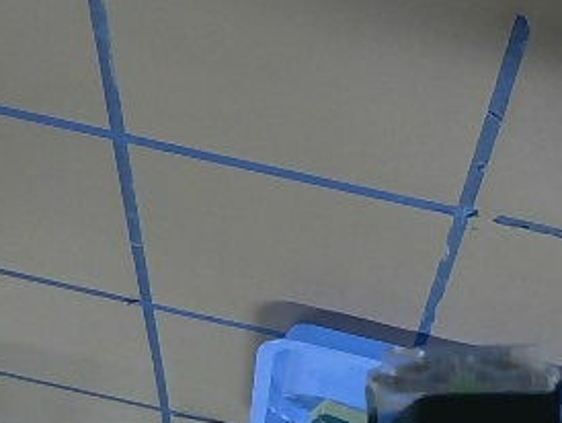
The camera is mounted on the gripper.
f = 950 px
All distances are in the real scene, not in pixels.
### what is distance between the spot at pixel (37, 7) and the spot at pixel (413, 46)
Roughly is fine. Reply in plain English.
Measured point to point, the spot at pixel (37, 7) and the spot at pixel (413, 46) are 22 cm apart.

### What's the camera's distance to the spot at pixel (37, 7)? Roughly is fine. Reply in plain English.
The depth of the spot at pixel (37, 7) is 57 cm.

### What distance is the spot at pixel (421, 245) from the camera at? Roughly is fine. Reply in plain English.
Seen from the camera, the spot at pixel (421, 245) lies at a depth of 68 cm.

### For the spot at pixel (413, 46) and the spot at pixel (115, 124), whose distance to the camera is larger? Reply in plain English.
Between the spot at pixel (413, 46) and the spot at pixel (115, 124), the object deeper in the scene is the spot at pixel (115, 124).

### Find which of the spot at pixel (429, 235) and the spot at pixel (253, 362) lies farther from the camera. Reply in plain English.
In this photo, of the spot at pixel (429, 235) and the spot at pixel (253, 362), the more distant one is the spot at pixel (253, 362).

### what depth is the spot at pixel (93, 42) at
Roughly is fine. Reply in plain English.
The depth at the spot at pixel (93, 42) is 58 cm.

